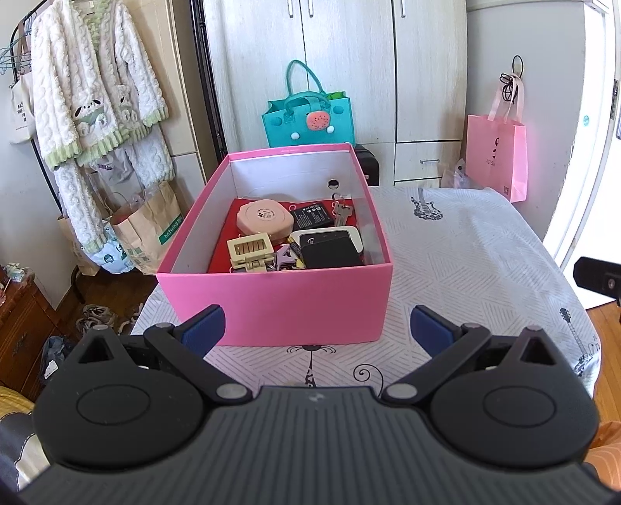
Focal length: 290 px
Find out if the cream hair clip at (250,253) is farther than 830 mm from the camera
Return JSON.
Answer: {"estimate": false}
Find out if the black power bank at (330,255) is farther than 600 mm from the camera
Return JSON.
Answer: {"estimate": false}
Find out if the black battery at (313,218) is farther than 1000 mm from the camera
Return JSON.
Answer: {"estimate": false}
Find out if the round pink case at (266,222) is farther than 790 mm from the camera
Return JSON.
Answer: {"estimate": false}
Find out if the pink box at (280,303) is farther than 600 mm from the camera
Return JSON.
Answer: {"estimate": false}
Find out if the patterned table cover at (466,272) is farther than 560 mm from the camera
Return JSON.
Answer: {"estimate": false}
